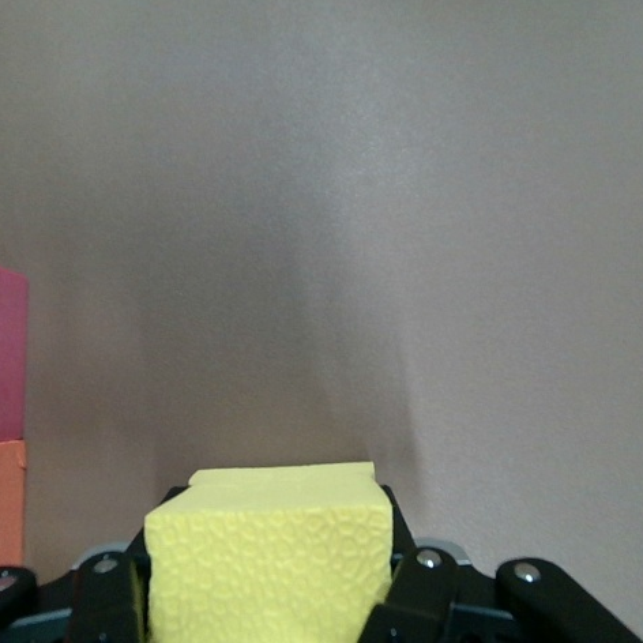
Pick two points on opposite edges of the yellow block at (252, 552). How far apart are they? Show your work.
True size ≈ 5.3 cm
Opposite edges: (149, 552), (390, 552)
Size in pixels = 390 − 149 = 241 px
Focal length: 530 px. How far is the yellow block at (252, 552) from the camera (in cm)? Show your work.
Depth = focal length × true size / size in pixels = 530 × 5.3 / 241 = 11.7 cm
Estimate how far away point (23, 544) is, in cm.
18.0
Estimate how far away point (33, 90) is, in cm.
20.8
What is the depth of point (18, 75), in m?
0.210
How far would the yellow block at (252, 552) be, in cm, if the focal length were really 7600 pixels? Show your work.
Depth = focal length × true size / size in pixels = 7600 × 5.3 / 241 = 167.1 cm
